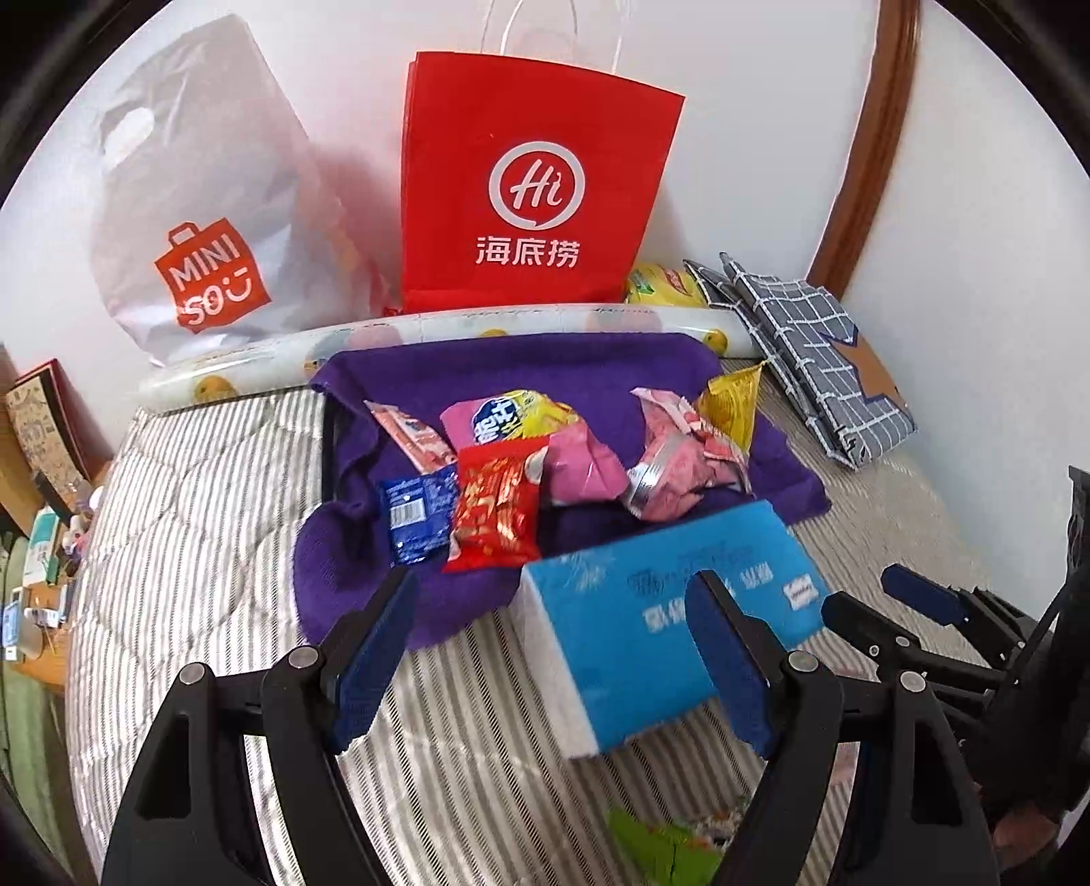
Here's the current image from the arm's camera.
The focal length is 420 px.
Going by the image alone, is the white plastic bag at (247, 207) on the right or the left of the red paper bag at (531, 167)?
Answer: Left.
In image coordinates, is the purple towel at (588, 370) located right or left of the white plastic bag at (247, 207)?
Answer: Right.
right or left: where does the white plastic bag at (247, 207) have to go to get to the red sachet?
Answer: Right.
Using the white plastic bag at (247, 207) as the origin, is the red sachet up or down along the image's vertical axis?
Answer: Down.
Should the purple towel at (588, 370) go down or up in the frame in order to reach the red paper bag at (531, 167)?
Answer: Up.
